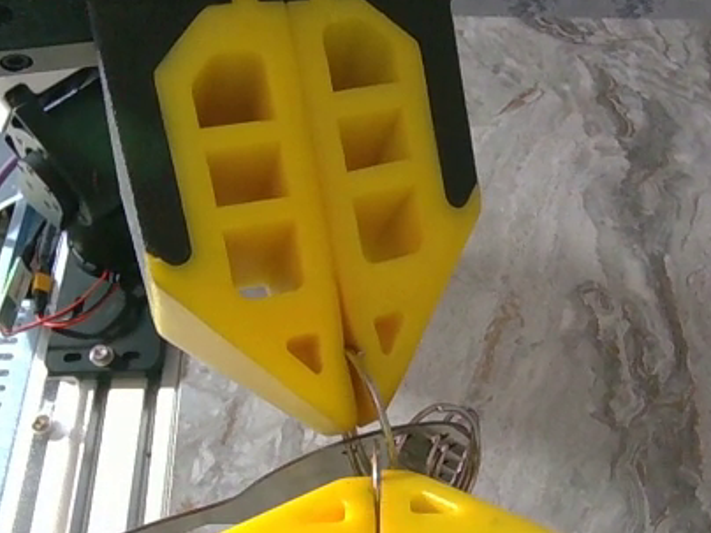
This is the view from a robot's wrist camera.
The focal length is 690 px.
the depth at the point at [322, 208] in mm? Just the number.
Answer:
99
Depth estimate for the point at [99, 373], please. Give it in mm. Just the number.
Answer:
420
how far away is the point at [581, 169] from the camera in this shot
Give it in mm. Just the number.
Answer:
533
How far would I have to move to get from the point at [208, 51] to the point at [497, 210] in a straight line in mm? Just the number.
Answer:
433
